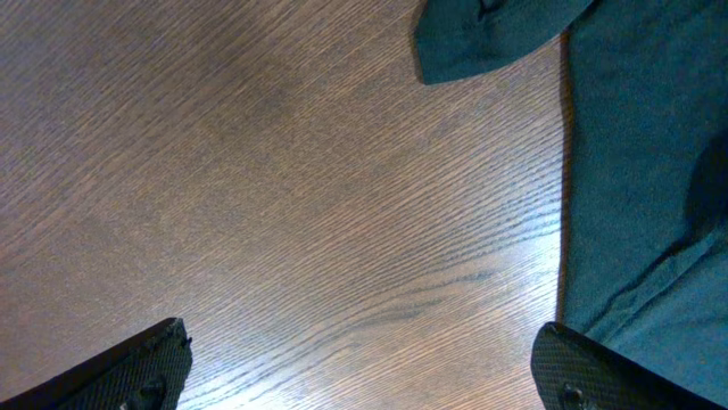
[request] Sideways move to line up with the dark teal cloth at 648,205, please. (Unit: inches) Tell me briefly.
[reply] Should be 6.2 inches right.
[request] Give the along-axis distance from the fingertip plane to the dark teal cloth at 648,205. (Unit: inches) Tell me briefly.
[reply] 4.4 inches along the approach axis.
